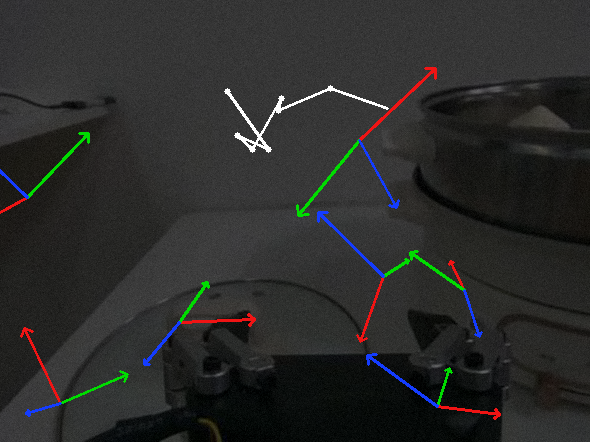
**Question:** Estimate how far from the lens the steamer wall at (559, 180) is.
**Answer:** ~24.3 centimeters.

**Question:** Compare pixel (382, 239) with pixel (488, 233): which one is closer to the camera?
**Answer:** Pixel (488, 233).

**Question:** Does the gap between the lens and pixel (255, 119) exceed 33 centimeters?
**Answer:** Yep.

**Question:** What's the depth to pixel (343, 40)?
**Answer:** ~62.0 centimeters.

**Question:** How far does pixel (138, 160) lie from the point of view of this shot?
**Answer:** ~73.6 centimeters.

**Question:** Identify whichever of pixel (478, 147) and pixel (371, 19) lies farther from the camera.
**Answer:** Pixel (371, 19).

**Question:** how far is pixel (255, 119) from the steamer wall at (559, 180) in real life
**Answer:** ~52.4 centimeters.

